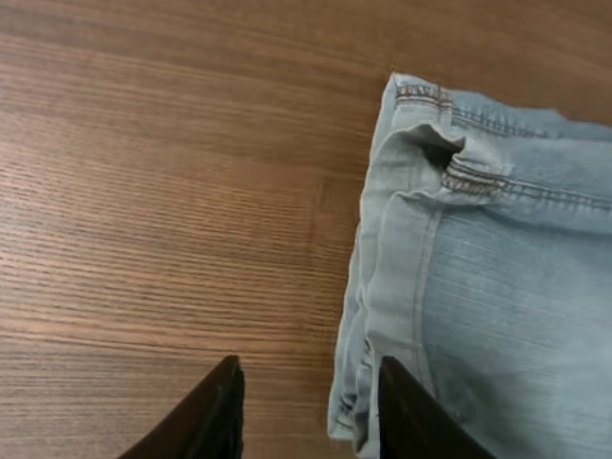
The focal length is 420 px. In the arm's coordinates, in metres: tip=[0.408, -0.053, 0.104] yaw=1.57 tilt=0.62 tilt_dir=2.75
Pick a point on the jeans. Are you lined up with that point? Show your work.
Jeans: pixel (536, 278)
Going straight down, the gripper lands at: (251, 323)
Offset right in the image ≈ 0.163 m
Offset up in the image ≈ 0.023 m
Image right, in the arm's axes = (cos(yaw), sin(yaw)) = (cos(1.57), sin(1.57)) = (0.001, 1.000)
Image up, in the arm's axes = (-sin(yaw), cos(yaw)) = (-1.000, 0.001)
Move = offset right × image right + offset up × image up = 0.163 × (0.001, 1.000) + 0.023 × (-1.000, 0.001) = (-0.023, 0.163) m
Target = tip + move = (0.408, -0.053) + (-0.023, 0.163) = (0.385, 0.110) m
Distance to move = √((-0.023)² + 0.163²) = 0.165 m
Lined up (within 0.02 m)? 0.165 ≥ 0.02, so no
